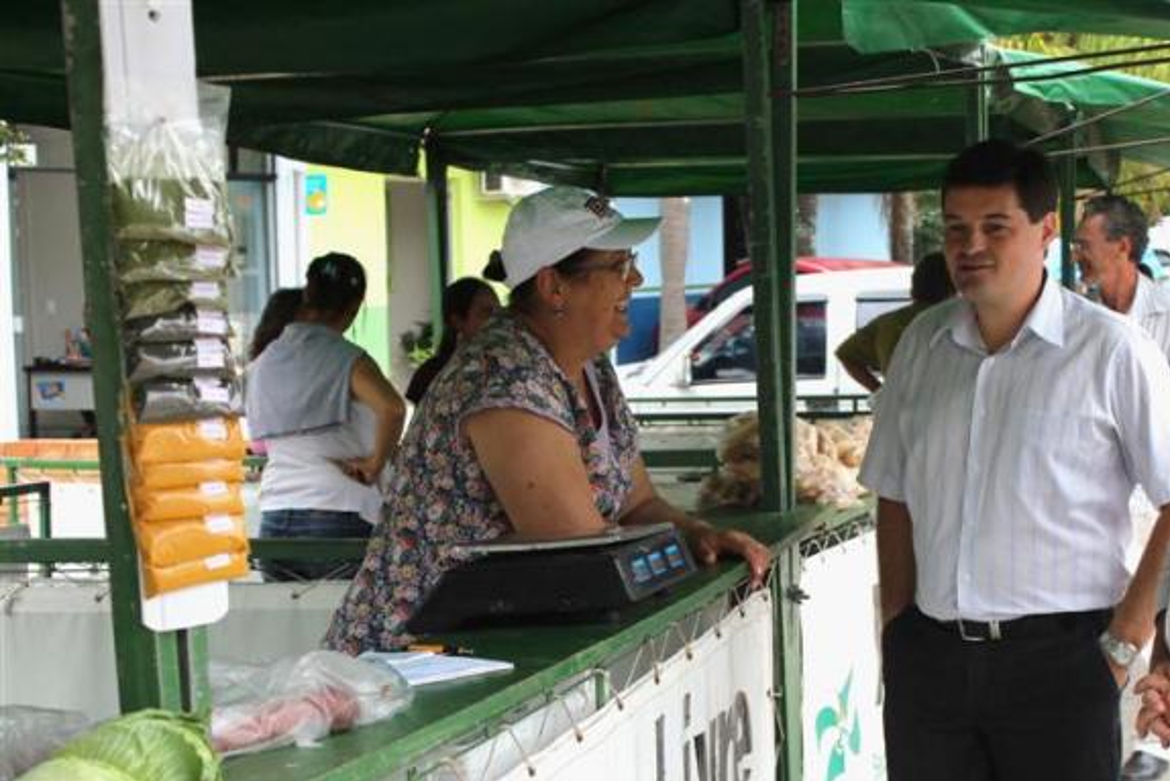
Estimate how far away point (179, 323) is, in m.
2.020
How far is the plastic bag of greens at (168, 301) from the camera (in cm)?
200.4
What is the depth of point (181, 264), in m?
2.008
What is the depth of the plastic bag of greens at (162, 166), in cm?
199.7
